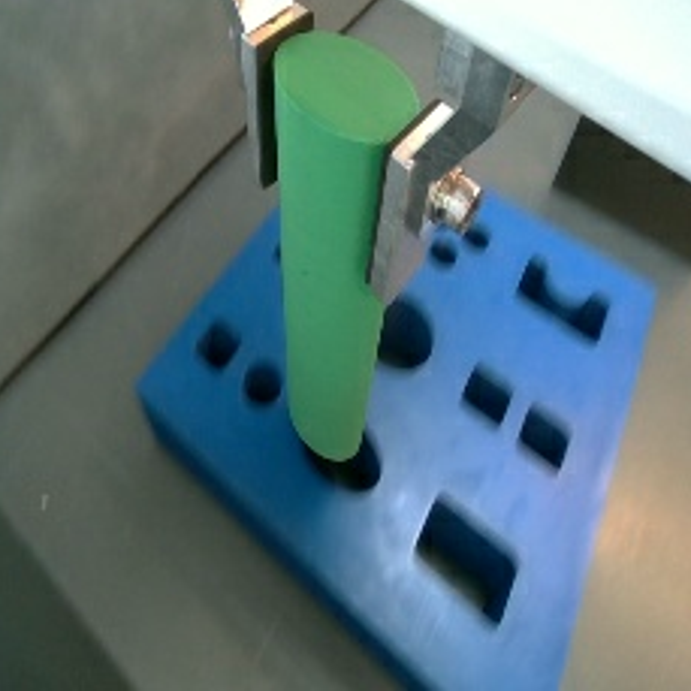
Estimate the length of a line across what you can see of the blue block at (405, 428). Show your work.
Real size ≈ 24.6 cm
Endpoints: (153, 365), (607, 479)
Size in the image = √((607 − 153)² + (479 − 365)²) = 468 px
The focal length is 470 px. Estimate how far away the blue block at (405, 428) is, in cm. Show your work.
Distance from the camera = focal length × real size ÷ size in the image = 470 × 24.6 ÷ 468 = 24.7 cm
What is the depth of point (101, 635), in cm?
25.2
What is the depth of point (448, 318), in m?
0.28
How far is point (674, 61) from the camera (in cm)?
6.2
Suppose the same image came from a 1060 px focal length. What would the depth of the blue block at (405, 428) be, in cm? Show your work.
Distance from the camera = focal length × real size ÷ size in the image = 1060 × 24.6 ÷ 468 = 55.7 cm
